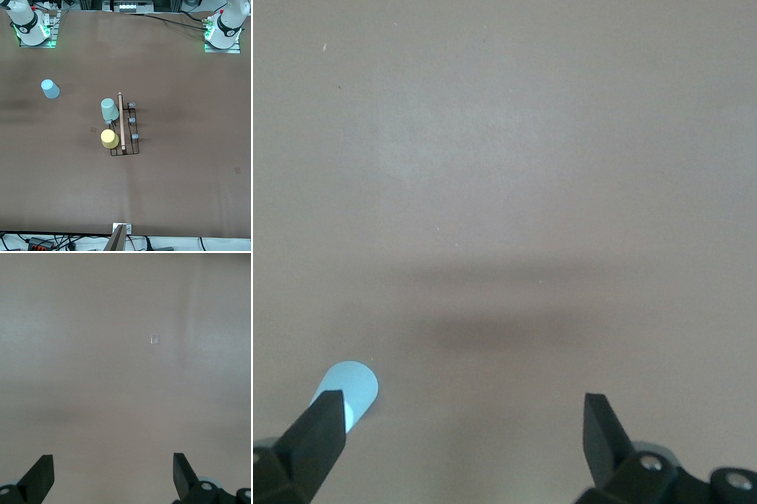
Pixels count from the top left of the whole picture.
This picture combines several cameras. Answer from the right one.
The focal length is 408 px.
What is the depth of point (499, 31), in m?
0.503
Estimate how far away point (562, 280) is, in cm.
55.7
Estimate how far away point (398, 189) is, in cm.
52.8
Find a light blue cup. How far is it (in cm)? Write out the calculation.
Pixel: (351, 383)
Endpoints: (325, 375), (368, 408)
Span in the image = √((368 - 325)² + (408 - 375)²) = 54 px
Real span ≈ 7.0 cm
Distance from the camera = focal length × real span / span in the image = 408 × 7.0 / 54 = 52.9 cm
